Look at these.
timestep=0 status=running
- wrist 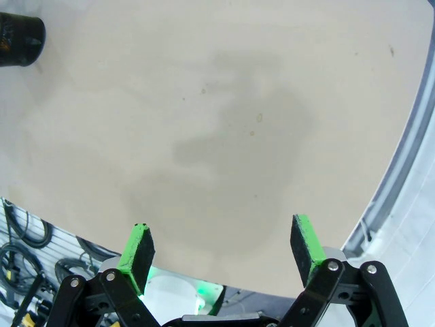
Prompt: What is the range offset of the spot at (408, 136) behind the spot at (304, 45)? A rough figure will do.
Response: Close to 92 cm.

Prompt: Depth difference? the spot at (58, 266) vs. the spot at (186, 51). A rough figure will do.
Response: My estimate is 28 cm.

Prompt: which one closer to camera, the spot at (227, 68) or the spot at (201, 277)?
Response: I'd say the spot at (227, 68).

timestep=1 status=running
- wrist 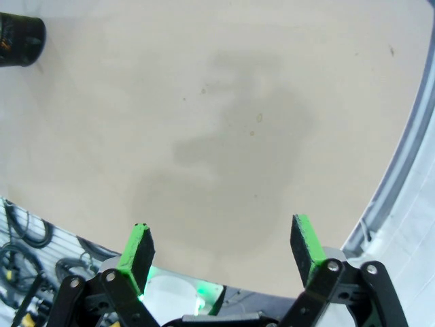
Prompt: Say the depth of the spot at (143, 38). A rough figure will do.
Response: It's roughly 27 cm from the lens.

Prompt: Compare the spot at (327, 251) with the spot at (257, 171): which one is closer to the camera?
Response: The spot at (327, 251) is nearer the lens.

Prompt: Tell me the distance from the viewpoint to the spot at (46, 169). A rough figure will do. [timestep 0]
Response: Its depth is about 33 cm.

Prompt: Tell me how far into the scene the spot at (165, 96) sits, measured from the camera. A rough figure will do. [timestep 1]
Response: 30 cm from the camera.

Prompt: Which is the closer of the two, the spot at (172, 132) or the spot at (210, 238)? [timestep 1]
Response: The spot at (172, 132), it seems.

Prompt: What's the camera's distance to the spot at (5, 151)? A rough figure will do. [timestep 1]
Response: That's 32 cm.

